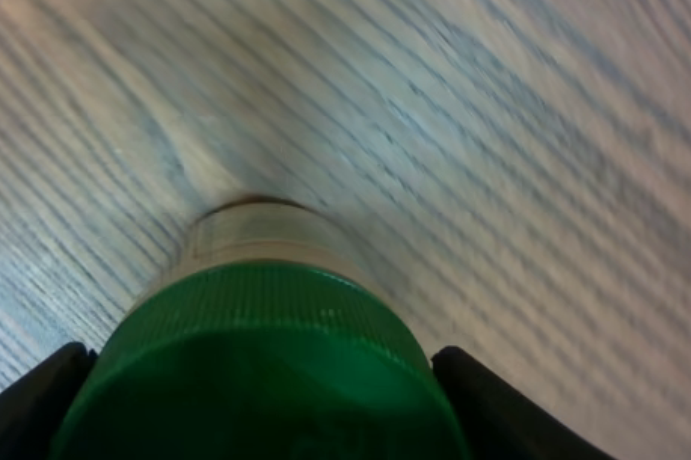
Distance from the claw tips to the green-capped bottle at [267, 338] is estimated at 31 mm.
